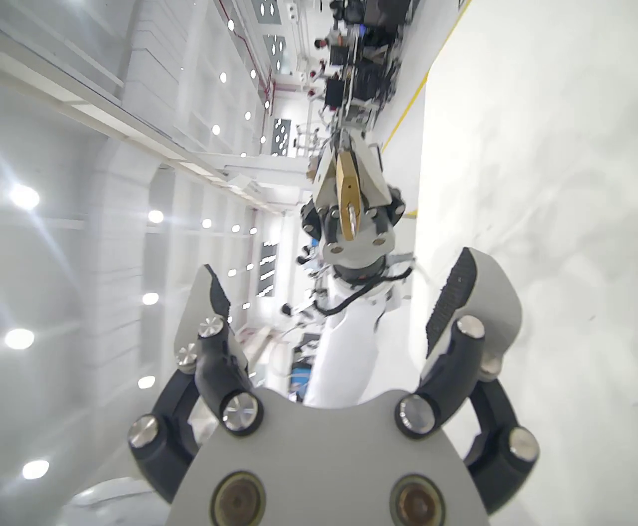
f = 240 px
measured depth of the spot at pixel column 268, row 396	68mm.
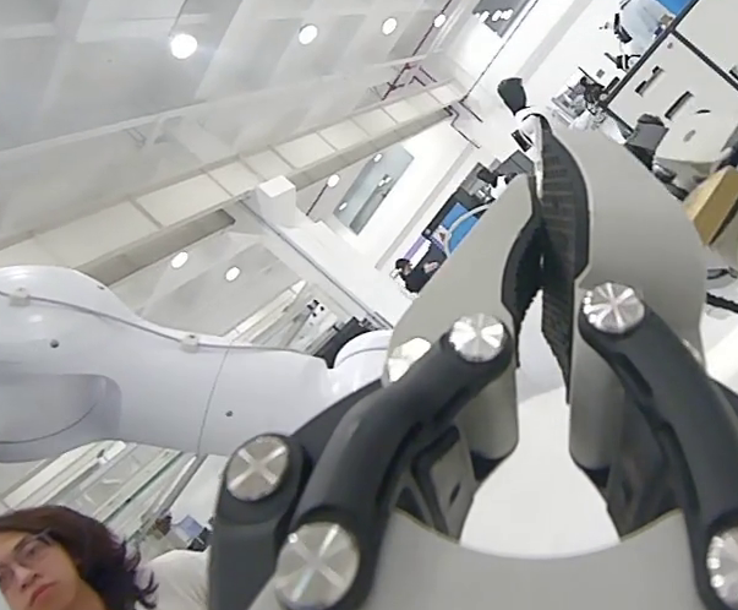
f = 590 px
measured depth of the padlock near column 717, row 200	149mm.
